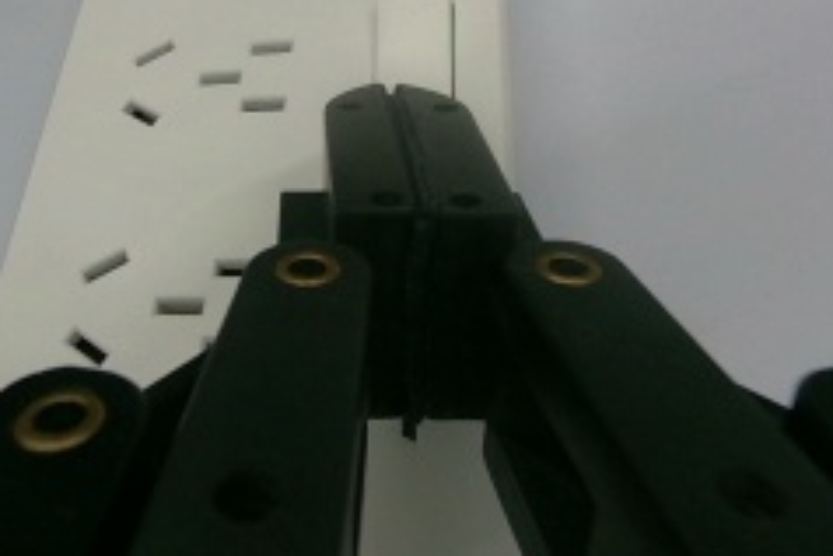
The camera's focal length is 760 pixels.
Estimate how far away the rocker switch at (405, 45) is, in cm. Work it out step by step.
True size ≈ 1.4 cm
Edge pixels: (376, 45), (453, 45)
Size in the image = 453 - 376 = 77 px
Distance from the camera = focal length · true size / size in the image = 760 · 1.4 / 77 = 13.8 cm
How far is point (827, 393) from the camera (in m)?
0.06
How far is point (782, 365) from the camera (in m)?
0.12
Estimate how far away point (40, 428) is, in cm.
6.1
